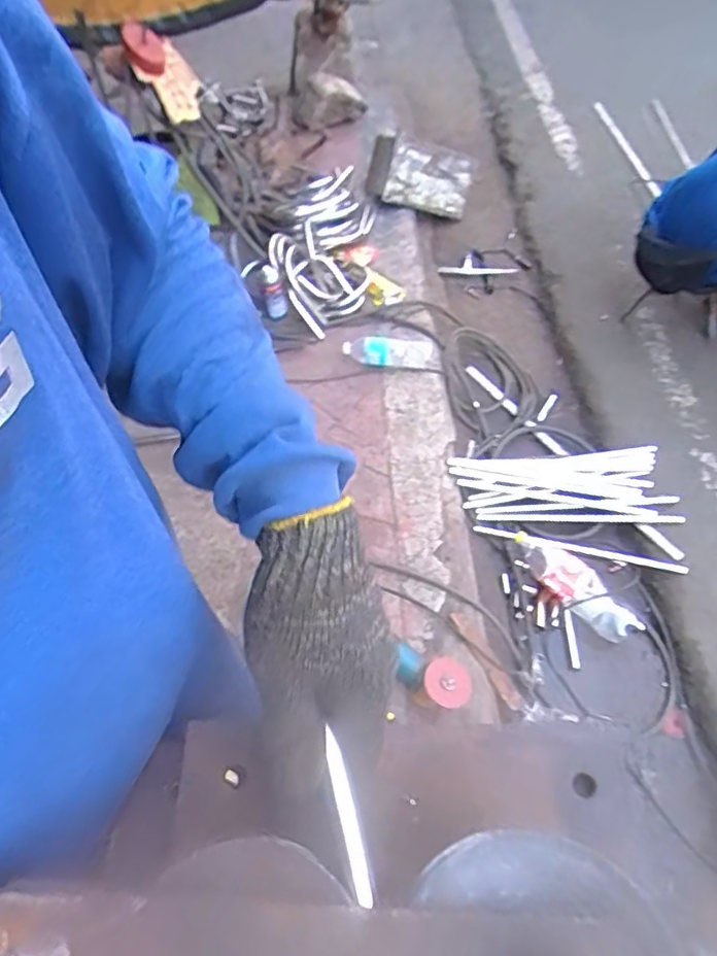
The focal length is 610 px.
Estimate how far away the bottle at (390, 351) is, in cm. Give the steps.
Edge pixels: (342, 351), (438, 356)
Physical size ≈ 26.9 cm
Size in pixels = √((438 - 342)² + (356 - 351)²) = 96 px
Depth = focal length × physical size / size in pixels = 610 × 26.9 / 96 = 170.9 cm
